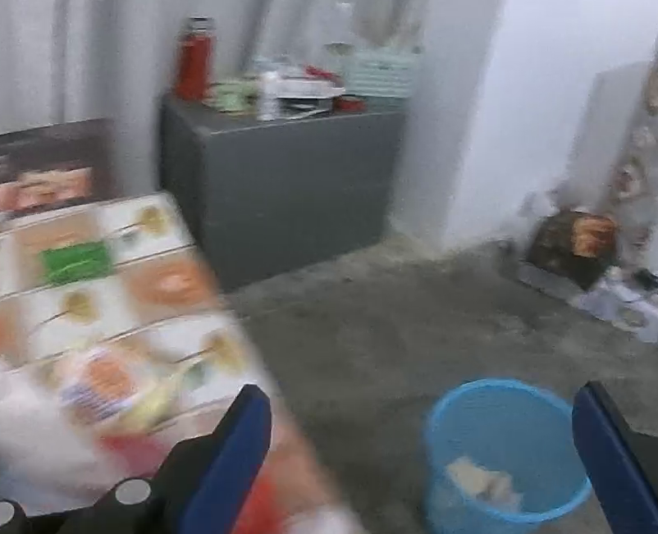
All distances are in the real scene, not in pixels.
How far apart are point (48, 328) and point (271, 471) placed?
0.223 metres

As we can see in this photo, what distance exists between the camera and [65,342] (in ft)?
1.195

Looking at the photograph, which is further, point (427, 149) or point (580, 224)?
point (427, 149)

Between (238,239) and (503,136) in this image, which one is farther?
(503,136)

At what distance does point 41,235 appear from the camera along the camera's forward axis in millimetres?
468

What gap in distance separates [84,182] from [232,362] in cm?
46.7

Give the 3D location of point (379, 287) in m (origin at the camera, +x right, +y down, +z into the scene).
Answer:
(0.127, 0.051, 1.276)

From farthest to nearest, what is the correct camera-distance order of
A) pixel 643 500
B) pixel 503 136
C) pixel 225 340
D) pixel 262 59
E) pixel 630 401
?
pixel 503 136 > pixel 262 59 > pixel 630 401 > pixel 225 340 > pixel 643 500

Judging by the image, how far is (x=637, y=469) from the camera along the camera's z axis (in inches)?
2.94

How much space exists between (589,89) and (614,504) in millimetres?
1673

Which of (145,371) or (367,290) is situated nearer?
(145,371)

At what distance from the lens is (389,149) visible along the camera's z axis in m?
1.259

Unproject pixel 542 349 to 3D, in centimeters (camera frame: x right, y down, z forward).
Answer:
(50.9, 20.2, 113.1)

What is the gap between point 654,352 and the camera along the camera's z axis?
45.25 inches

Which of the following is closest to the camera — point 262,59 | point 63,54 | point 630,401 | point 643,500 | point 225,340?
point 643,500

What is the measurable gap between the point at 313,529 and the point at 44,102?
96.1 cm

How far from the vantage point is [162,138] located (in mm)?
1150

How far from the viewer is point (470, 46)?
115.6 cm

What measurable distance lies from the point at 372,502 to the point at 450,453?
0.156 m

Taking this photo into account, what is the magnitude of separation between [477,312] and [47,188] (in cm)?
100.3

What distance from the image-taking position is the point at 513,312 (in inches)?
48.96

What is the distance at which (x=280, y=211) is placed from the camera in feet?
3.793

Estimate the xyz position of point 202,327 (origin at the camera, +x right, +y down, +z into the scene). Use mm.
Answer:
(-105, 49, 404)
